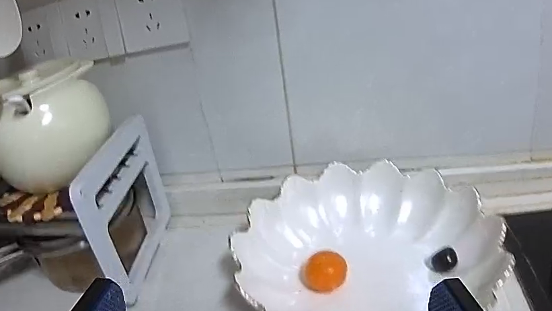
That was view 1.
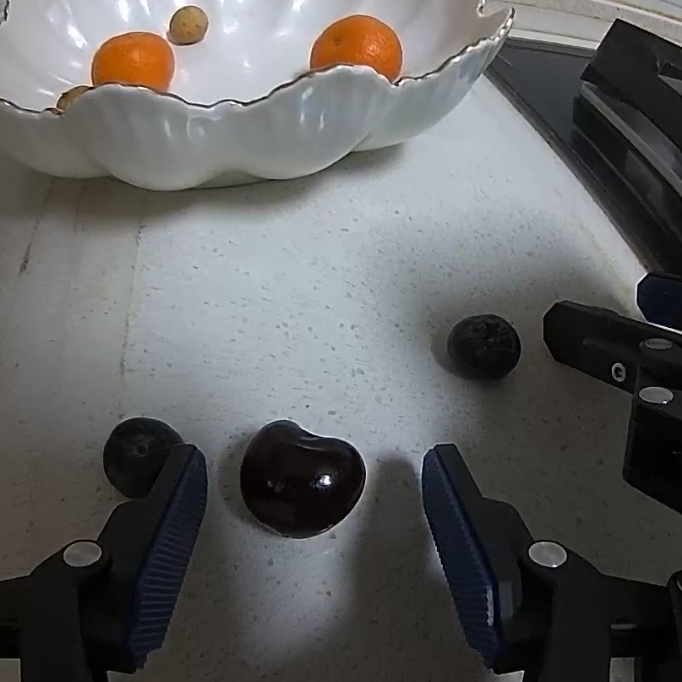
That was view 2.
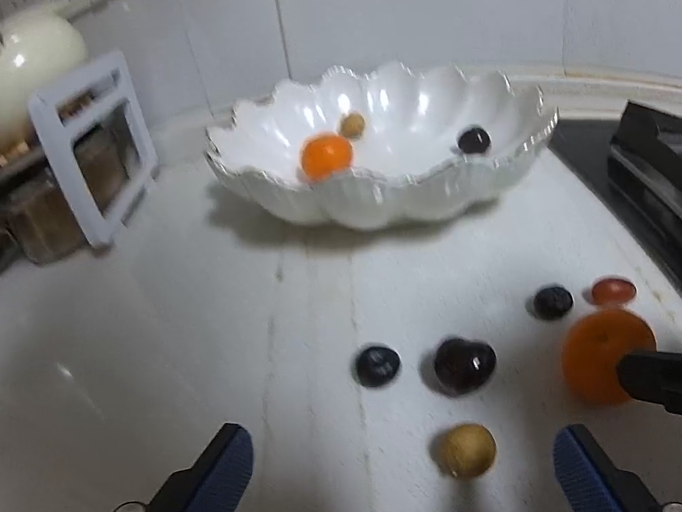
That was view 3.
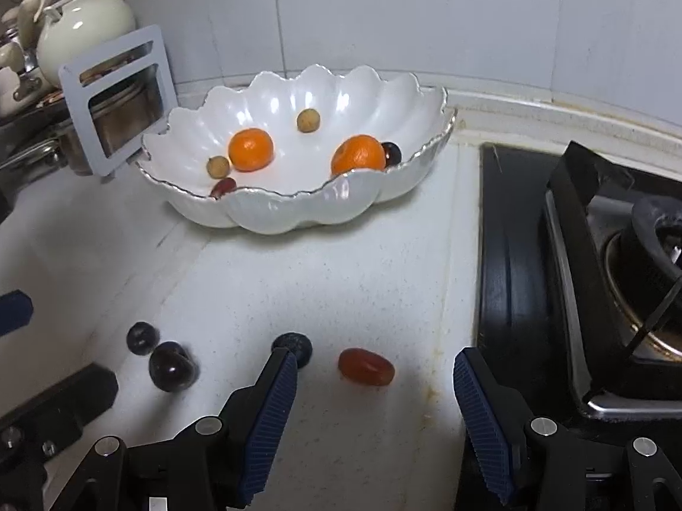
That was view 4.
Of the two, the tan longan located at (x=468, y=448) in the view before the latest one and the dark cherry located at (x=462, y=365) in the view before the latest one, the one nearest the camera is the tan longan.
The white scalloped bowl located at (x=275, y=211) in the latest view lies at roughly 21.2cm from the camera.
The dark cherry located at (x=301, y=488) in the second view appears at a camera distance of 11.1cm.
